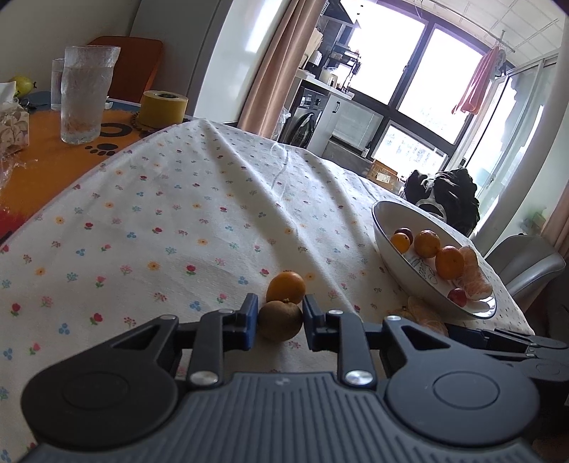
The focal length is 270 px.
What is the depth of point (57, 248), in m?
0.131
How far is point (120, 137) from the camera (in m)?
0.301
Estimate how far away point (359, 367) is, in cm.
6.4
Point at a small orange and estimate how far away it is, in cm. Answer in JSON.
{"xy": [285, 287], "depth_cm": 17.3}
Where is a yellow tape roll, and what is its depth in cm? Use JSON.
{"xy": [164, 109], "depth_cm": 35.3}
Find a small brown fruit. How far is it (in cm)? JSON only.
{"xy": [280, 321], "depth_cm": 13.7}
